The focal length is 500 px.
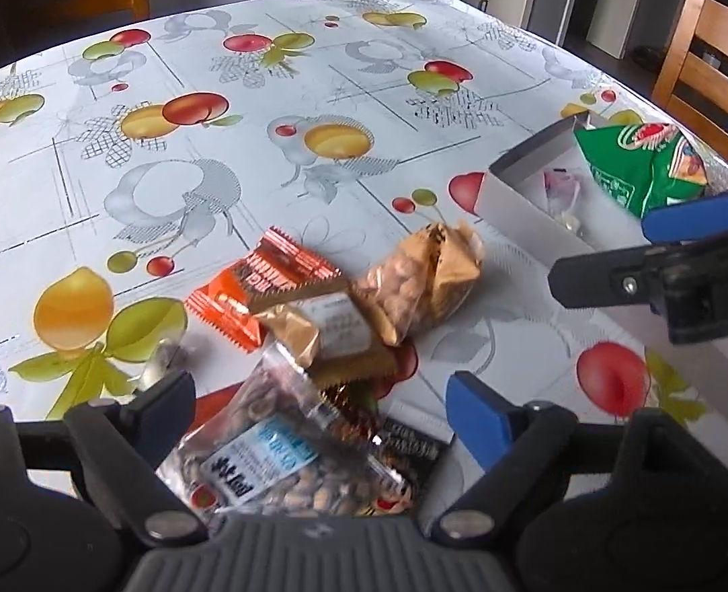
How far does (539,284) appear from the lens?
1.027 ft

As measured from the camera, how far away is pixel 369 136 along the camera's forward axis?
39.9 centimetres

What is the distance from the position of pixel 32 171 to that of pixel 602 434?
1.358ft

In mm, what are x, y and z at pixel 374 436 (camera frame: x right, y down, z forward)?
(5, 62, 213)

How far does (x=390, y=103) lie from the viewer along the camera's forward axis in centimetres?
44.0

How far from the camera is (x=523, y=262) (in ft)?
1.06

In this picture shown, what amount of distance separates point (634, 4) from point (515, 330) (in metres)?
3.47

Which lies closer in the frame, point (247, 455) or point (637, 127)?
point (247, 455)

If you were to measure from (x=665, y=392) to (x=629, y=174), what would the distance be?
0.543 ft

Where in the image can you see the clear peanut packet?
(281, 456)

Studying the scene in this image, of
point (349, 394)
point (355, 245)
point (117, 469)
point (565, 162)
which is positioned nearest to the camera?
point (117, 469)

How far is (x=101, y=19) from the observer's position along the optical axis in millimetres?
1039

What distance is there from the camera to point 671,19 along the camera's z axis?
2.88 meters

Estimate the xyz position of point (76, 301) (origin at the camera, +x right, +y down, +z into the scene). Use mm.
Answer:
(-169, 6, 259)

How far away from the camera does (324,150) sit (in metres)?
0.38

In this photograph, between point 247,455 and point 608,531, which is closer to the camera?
point 608,531

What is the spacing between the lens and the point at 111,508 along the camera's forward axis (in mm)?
63

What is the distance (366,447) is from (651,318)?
0.20m
